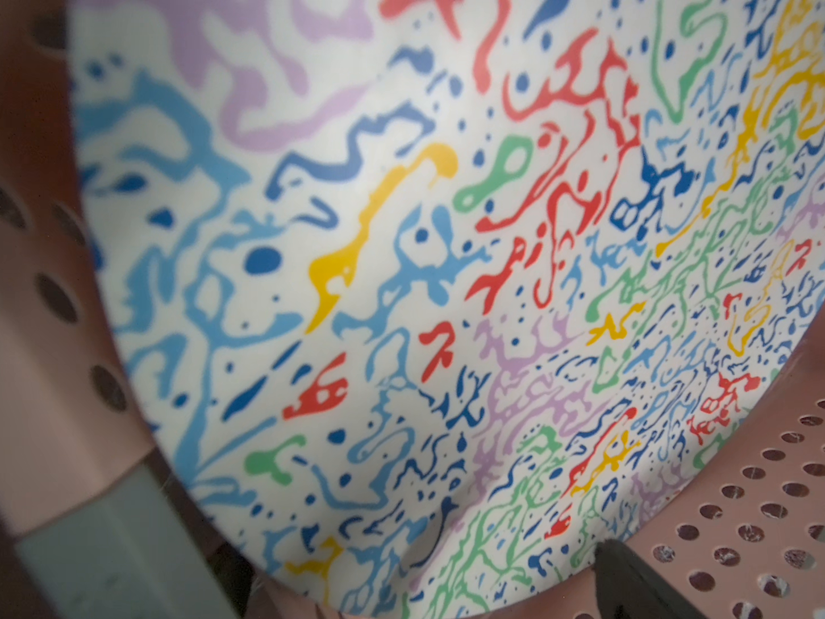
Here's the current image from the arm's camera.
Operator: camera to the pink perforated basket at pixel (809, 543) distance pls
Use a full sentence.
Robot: By my estimate, the pink perforated basket at pixel (809, 543) is 153 millimeters from the camera.
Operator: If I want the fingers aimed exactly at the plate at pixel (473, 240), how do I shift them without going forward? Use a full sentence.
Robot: To face the plate head-on, the hand should translate 11 millimeters to the right and 69 millimeters up.
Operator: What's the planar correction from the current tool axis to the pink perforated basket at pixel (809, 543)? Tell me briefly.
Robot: Shift 156 millimeters to the right and 49 millimeters down.
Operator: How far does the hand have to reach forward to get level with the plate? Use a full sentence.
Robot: Measured along the approach axis, the fingertips are short of the plate by 18 millimeters.
